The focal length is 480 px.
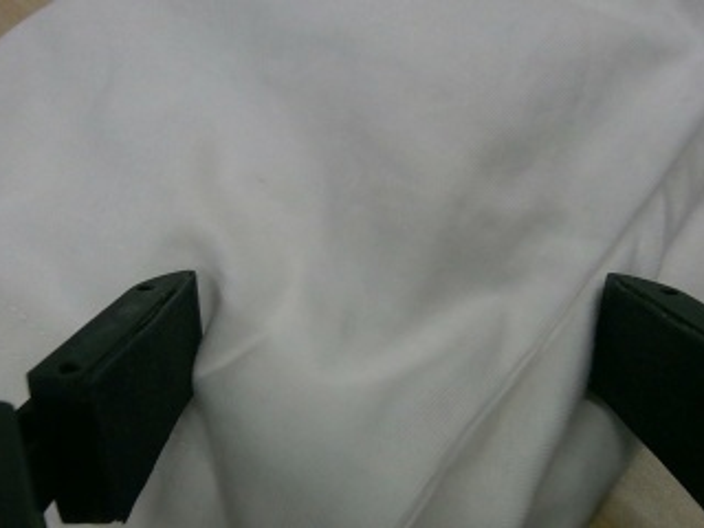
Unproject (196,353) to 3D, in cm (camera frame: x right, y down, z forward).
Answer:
(-3.0, 1.7, 9.1)

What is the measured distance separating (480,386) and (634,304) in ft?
0.10

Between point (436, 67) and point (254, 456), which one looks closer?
point (254, 456)

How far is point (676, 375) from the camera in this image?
2.84 inches

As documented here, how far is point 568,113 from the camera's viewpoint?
0.359ft

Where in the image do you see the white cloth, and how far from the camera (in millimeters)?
[381,199], 101 millimeters

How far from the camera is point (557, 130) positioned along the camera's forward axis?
4.23 inches

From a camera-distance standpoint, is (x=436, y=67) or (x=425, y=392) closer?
(x=425, y=392)

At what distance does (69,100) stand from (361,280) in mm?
89

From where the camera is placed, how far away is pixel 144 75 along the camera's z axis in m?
0.12

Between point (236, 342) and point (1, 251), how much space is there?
55 millimetres

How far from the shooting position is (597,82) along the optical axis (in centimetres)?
11.4

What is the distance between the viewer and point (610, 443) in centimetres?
8.5

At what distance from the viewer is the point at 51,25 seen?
0.13 m

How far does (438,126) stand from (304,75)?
0.123 feet

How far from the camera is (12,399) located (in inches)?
3.44

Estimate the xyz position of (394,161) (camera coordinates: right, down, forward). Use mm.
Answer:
(9, -22, 104)
